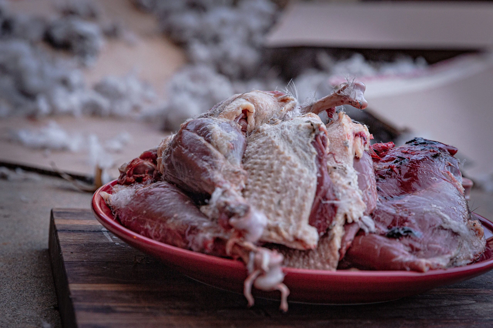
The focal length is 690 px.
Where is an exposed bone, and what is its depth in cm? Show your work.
Position in the image: (340, 99)
Edges: (301, 111), (364, 91)
Apparent size = √((364 − 301)² + (111 − 91)²) = 66 px
Real size ≈ 4.5 cm
Depth = focal length × real size / apparent size = 690 × 4.5 / 66 = 47.0 cm
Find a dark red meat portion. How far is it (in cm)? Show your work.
Position in the image: (417, 212)
Edges: (411, 269), (426, 140)
Apparent size = √((426 − 411)² + (269 − 140)²) = 130 px
Real size ≈ 8.3 cm
Depth = focal length × real size / apparent size = 690 × 8.3 / 130 = 44.1 cm
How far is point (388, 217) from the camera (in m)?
0.432
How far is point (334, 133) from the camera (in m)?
0.453
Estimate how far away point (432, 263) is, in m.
0.410
